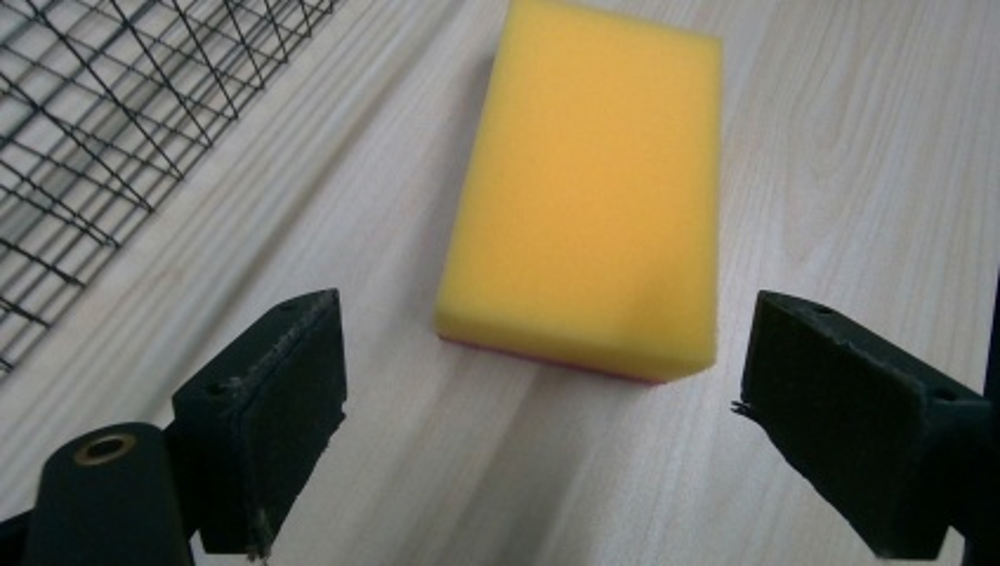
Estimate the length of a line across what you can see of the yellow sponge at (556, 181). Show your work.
Actual size ≈ 6.9 cm
Edges: (471, 163), (716, 215)
Size in pixels = √((716 − 471)² + (215 − 163)²) = 250 px
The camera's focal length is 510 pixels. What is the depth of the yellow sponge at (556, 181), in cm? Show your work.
Distance = focal length × actual size ÷ size in pixels = 510 × 6.9 ÷ 250 = 14.1 cm
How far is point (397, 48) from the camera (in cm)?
18.2
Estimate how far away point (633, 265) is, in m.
0.133
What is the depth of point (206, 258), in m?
0.150
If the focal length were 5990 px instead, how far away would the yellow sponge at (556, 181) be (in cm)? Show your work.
Distance = focal length × actual size ÷ size in pixels = 5990 × 6.9 ÷ 250 = 165.3 cm
